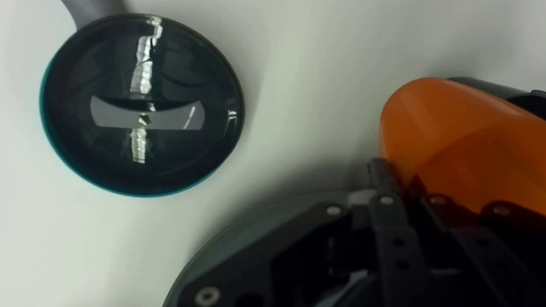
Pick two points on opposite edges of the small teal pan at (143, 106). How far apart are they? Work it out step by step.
Real span ≈ 10.4 cm
Edge pixels: (59, 155), (157, 16)
Span in pixels = √((157 - 59)² + (155 - 16)²) = 170 px
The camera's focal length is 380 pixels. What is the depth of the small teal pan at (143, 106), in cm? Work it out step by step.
Depth = focal length × real span / span in pixels = 380 × 10.4 / 170 = 23.2 cm
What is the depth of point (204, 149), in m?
0.260
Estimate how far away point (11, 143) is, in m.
0.250
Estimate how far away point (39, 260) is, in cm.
27.9
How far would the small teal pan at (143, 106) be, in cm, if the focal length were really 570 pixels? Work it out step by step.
Depth = focal length × real span / span in pixels = 570 × 10.4 / 170 = 34.9 cm
